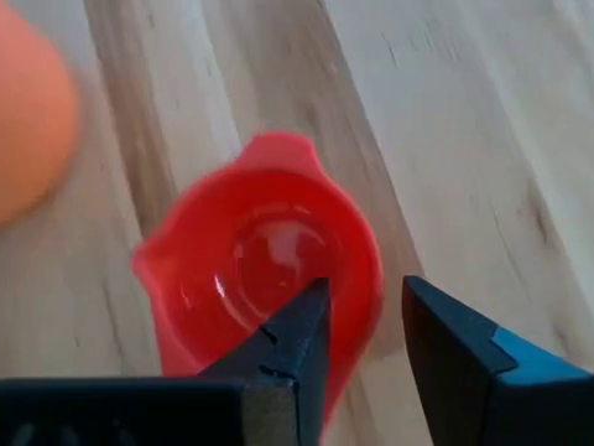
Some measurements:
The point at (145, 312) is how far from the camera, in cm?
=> Estimated at 14 centimeters.
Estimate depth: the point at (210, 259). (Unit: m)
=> Looks like 0.12 meters.
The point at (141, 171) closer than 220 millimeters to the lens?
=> Yes.
